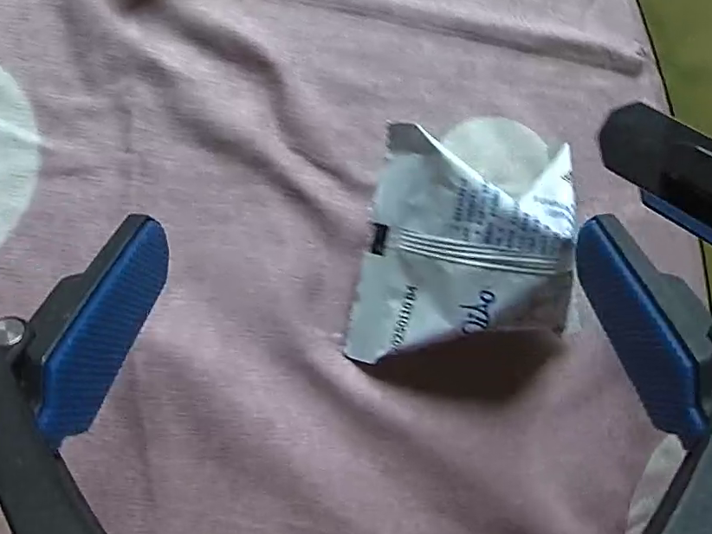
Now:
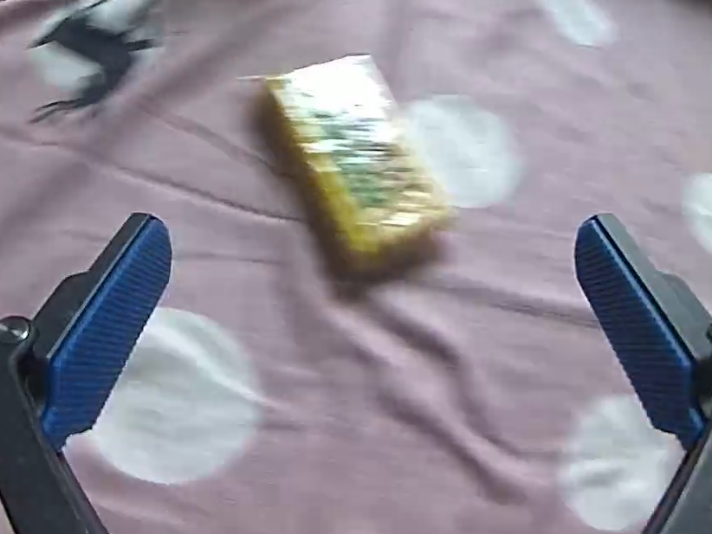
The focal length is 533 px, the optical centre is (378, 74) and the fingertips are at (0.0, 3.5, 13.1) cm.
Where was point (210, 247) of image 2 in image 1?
out of view
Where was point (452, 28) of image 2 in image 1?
out of view
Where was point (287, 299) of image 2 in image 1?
[66, 16]
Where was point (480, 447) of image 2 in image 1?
[310, 178]
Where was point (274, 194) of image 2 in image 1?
out of view
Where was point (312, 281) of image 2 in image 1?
out of view
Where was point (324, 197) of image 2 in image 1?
out of view
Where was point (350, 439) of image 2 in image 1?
[149, 178]
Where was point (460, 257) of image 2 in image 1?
out of view
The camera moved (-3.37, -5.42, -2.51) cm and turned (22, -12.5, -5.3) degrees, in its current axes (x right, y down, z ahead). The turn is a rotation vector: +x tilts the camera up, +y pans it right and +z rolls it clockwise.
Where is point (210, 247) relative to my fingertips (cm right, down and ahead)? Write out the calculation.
Same point in image 1: out of view, so can't triangulate
Depth ≈ 20.3 cm
Right of the camera ≈ -6.9 cm
Down from the camera ≈ 7.1 cm
Offset = (right, down, depth) − fingertips = (-6.9, 7.1, 20.3) − (0.0, 3.5, 13.1) = (-6.9, 3.6, 7.2) cm
Between the fingers? no
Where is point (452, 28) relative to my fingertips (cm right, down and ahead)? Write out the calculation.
Same point in image 1: out of view, so can't triangulate
Depth ≈ 34.1 cm
Right of the camera = (x − centre x) × depth / focal length = (452 − 378) × 34.1 / 533 = 4.7 cm
Down from the camera = (y − centre y) × depth / focal length = (28 − 74) × 34.1 / 533 = -2.9 cm
Offset = (right, down, depth) − fingertips = (4.7, -2.9, 34.1) − (0.0, 3.5, 13.1) = (4.7, -6.4, 21.0) cm
Between the fingers? no
